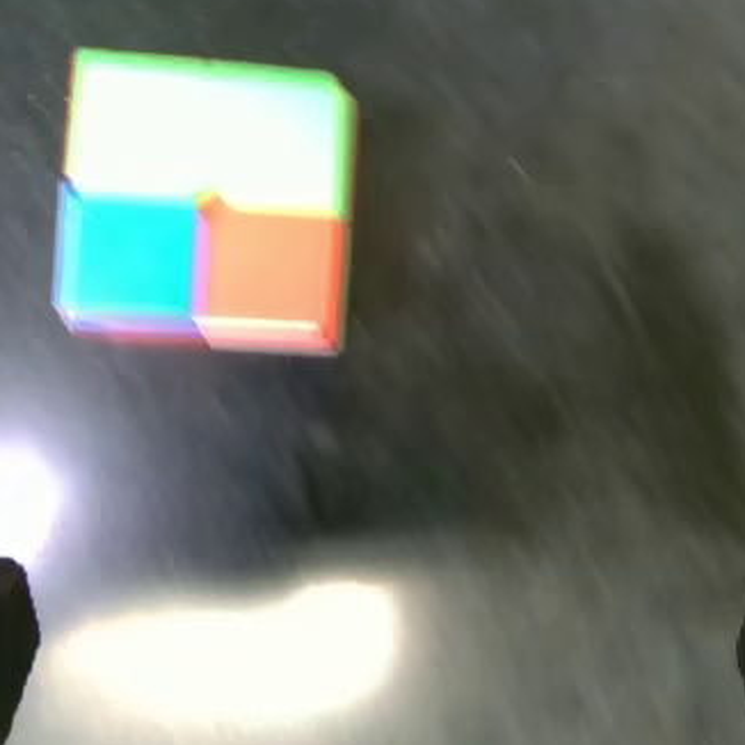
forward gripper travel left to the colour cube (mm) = 65
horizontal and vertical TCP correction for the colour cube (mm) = left: 35; up: 40
